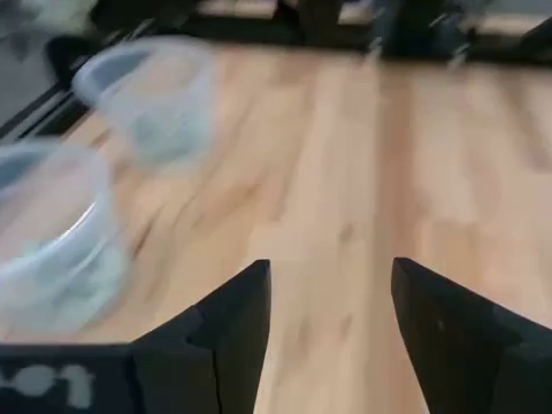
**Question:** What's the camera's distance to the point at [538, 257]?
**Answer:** 262 millimeters

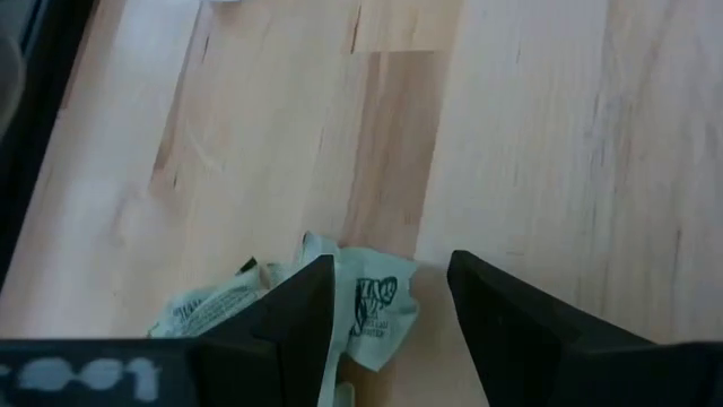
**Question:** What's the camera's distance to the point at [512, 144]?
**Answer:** 86 millimeters

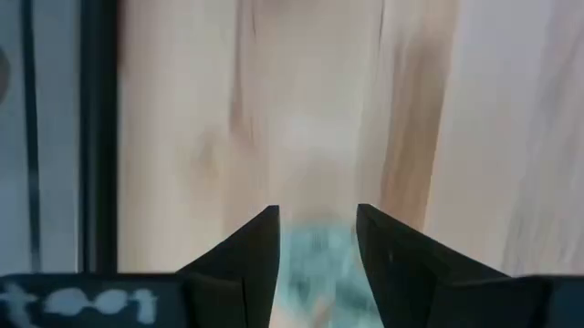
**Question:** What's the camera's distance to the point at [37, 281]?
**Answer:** 35 millimeters

